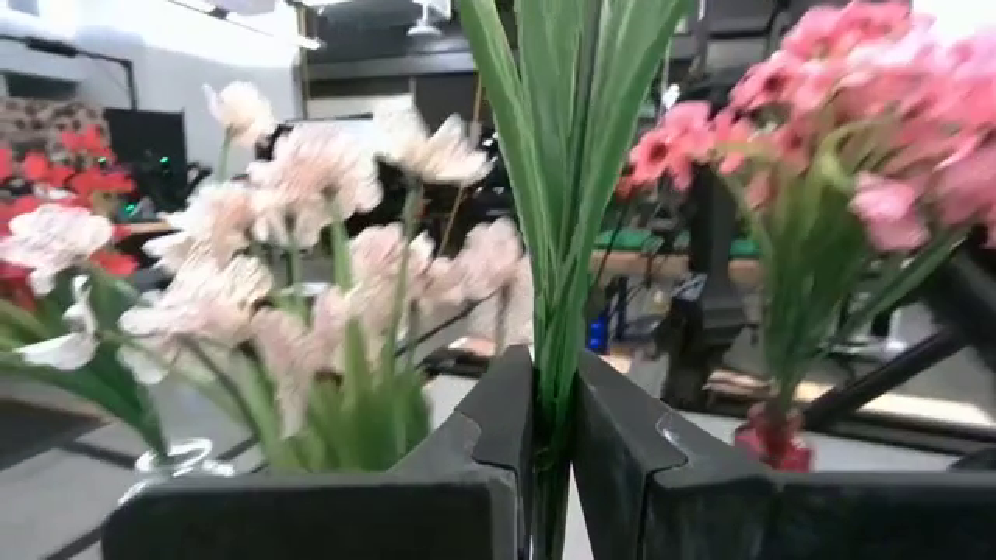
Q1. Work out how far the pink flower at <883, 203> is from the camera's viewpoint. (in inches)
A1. Around 7.4 in.

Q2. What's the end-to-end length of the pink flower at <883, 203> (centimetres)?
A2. Around 3.1 cm.

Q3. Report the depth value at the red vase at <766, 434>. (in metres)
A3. Around 0.345 m.

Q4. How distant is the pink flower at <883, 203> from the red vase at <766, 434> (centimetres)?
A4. Around 21.0 cm.

